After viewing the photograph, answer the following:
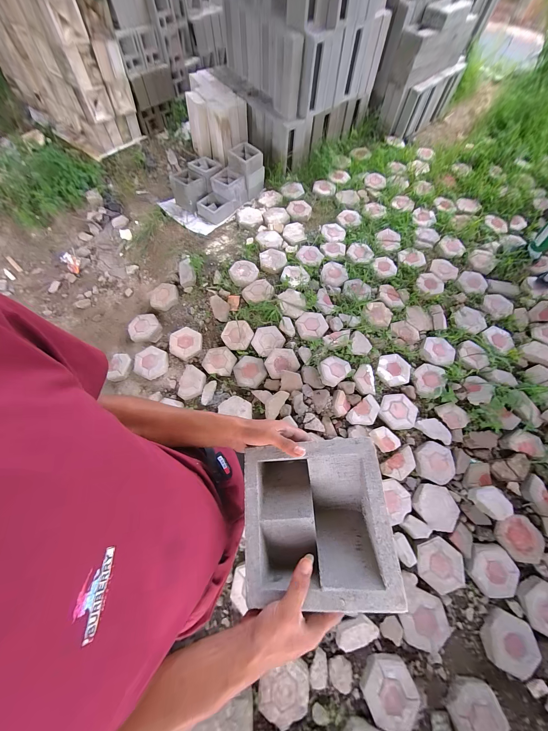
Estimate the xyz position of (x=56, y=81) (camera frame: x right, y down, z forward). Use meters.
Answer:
(-1.484, -1.943, 1.685)

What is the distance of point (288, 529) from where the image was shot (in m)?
0.347

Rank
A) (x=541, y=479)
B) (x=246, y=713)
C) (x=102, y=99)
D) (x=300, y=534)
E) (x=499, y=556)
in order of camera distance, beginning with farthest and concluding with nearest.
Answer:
(x=102, y=99) → (x=541, y=479) → (x=499, y=556) → (x=246, y=713) → (x=300, y=534)

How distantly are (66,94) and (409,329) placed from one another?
2.903 m

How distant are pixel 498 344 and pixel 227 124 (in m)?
2.593

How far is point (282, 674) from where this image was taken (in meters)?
0.975

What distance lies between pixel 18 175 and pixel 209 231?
129.7cm

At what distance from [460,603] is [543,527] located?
55.5 centimetres

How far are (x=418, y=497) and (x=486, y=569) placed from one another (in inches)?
14.36

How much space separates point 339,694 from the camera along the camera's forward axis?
970mm

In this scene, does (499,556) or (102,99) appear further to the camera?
(102,99)

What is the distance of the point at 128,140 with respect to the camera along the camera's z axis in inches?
78.88

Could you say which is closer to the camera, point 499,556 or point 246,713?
point 246,713

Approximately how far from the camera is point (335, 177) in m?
2.264

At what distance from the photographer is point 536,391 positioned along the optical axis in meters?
1.378

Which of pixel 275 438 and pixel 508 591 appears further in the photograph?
pixel 508 591

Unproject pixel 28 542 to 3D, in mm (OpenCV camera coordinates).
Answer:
(-136, 97, 134)

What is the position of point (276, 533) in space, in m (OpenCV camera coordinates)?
(0.003, 0.243, 0.352)

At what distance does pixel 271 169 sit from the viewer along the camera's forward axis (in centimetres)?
219.7

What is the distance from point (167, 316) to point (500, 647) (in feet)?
7.856

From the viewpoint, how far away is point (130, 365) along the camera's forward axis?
1.570m

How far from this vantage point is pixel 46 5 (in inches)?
50.46

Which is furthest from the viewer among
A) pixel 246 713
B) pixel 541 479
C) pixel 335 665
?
pixel 541 479
